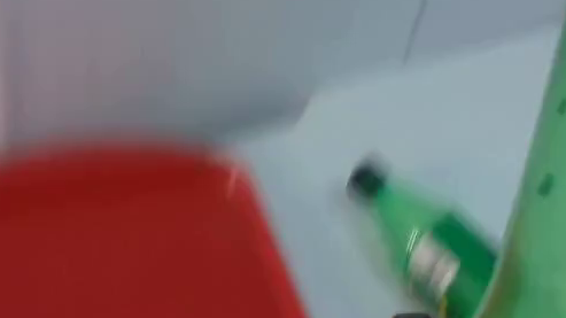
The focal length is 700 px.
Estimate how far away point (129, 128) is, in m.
0.583
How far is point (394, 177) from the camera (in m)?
0.607
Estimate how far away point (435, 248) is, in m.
0.491
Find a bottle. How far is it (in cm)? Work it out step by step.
Pixel: (439, 251)
Endpoints: (393, 264), (450, 209)
Span in the image = √((450 − 393)² + (264 − 209)²) = 79 px
Physical span ≈ 5.9 cm
Distance from the camera = focal length × physical span / span in the image = 700 × 5.9 / 79 = 52.3 cm
